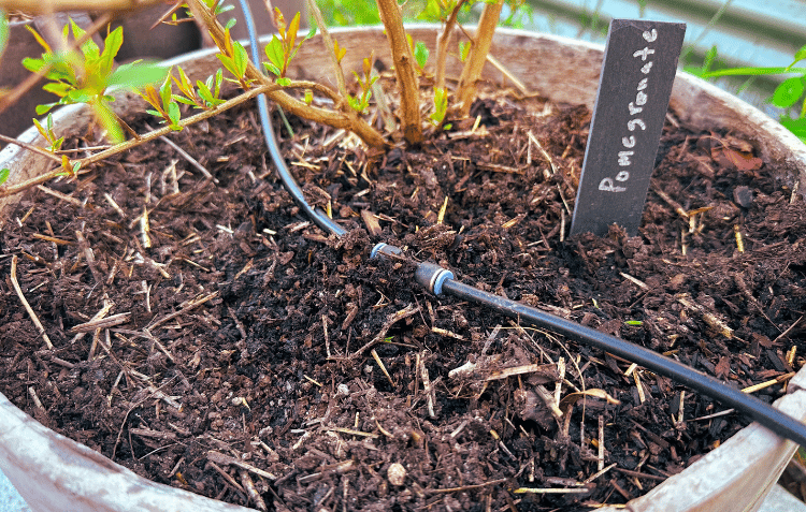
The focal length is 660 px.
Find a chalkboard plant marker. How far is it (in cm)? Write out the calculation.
Location: (627, 125)
Edges: (601, 234), (650, 22)
Apparent span = √((650 - 601)² + (234 - 22)²) = 218 px
Actual span ≈ 9.7 cm
Distance from the camera = focal length · actual span / apparent span = 660 · 9.7 / 218 = 29.4 cm
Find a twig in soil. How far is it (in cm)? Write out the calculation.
Location: (26, 303)
Edges: (11, 258), (51, 349)
Apparent span = √((51 - 11)² + (349 - 258)²) = 99 px
Actual span ≈ 4.3 cm
Distance from the camera = focal length · actual span / apparent span = 660 · 4.3 / 99 = 28.7 cm
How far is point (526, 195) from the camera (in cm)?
33.3
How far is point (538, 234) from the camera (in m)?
0.319
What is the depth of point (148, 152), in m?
0.371
